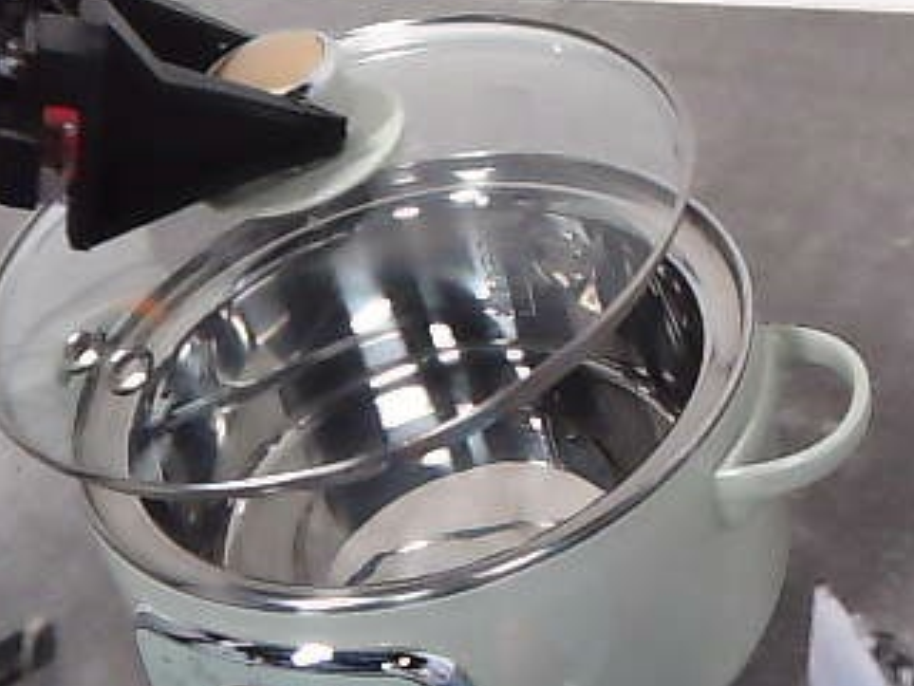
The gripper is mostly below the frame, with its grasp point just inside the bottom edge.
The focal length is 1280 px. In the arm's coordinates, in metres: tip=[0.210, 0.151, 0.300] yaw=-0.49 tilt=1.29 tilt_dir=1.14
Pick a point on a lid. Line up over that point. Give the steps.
Lid: at (374, 243)
Spot straight below the gripper: below the image
Gap right in the image ≈ -0.059 m
Gap up in the image ≈ 0.354 m
Image right, in the arm's axes = (cos(yaw), sin(yaw)) = (cos(-0.49), sin(-0.49)) = (0.882, -0.471)
Image up, in the arm's axes = (-sin(yaw), cos(yaw)) = (0.471, 0.882)
Move = gap right * image right + gap up * image up = -0.059 * (0.882, -0.471) + 0.354 * (0.471, 0.882) = (0.115, 0.340) m
New position = tip + move = (0.210, 0.151) + (0.115, 0.340) = (0.325, 0.491) m
Length of the move = sqrt(0.115^2 + 0.340^2) = 0.359 m
Lined up before moving (within 0.02 m)? 0.359 >= 0.02, so no
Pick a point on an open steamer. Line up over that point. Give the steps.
Open steamer: at (627, 616)
Spot straight below the gripper: below the image
Gap right in the image ≈ 0.021 m
Gap up in the image ≈ 0.172 m
Image right, in the arm's axes = (cos(yaw), sin(yaw)) = (cos(-0.49), sin(-0.49)) = (0.882, -0.471)
Image up, in the arm's axes = (-sin(yaw), cos(yaw)) = (0.471, 0.882)
Move = gap right * image right + gap up * image up = 0.021 * (0.882, -0.471) + 0.172 * (0.471, 0.882) = (0.100, 0.142) m
New position = tip + move = (0.210, 0.151) + (0.100, 0.142) = (0.310, 0.293) m
Length of the move = sqrt(0.100^2 + 0.142^2) = 0.174 m
Lined up before moving (within 0.02 m)? 0.174 >= 0.02, so no
